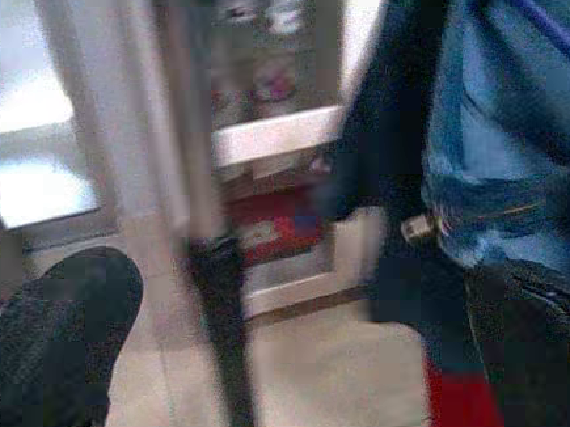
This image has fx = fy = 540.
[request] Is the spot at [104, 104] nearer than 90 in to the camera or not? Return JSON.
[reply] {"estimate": true}
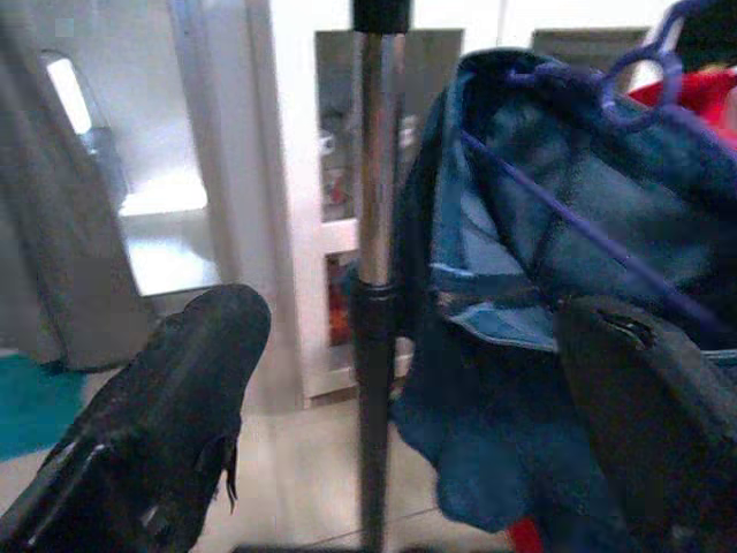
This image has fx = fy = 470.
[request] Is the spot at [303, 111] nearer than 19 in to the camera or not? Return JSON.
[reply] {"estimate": false}
